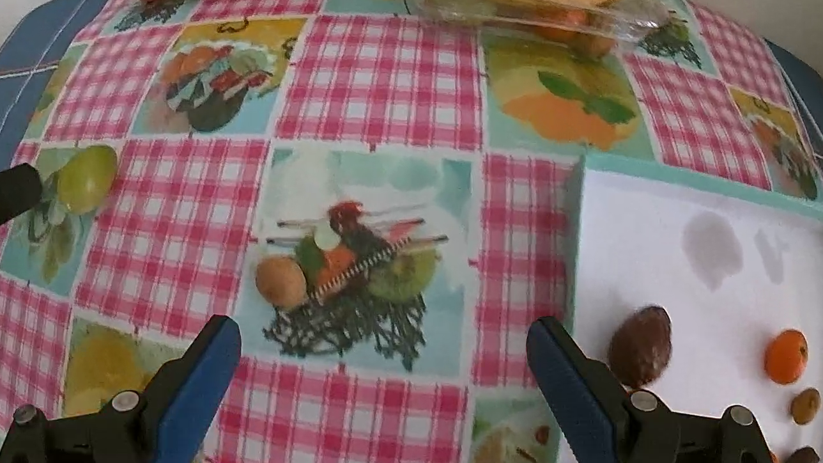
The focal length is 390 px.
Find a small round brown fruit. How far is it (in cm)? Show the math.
Position in the image: (281, 282)
Edge pixels: (255, 282), (306, 282)
Apparent span = 306 - 255 = 51 px
Physical span ≈ 2.5 cm
Depth = focal length × physical span / apparent span = 390 × 2.5 / 51 = 19.1 cm
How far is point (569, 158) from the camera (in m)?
0.21
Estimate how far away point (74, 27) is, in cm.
32.5
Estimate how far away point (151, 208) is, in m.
0.22
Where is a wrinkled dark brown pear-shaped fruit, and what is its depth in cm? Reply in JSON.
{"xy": [639, 346], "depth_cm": 13.9}
